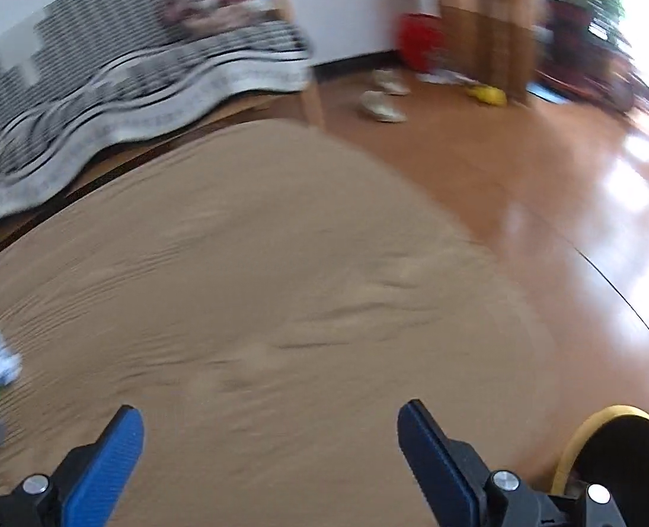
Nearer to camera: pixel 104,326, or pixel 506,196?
pixel 104,326
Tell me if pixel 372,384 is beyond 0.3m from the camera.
nope
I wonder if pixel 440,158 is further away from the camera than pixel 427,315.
yep
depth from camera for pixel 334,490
0.166m
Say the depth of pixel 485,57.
1.492m
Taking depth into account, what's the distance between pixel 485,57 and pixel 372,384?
1.891m
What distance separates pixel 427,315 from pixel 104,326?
0.257m
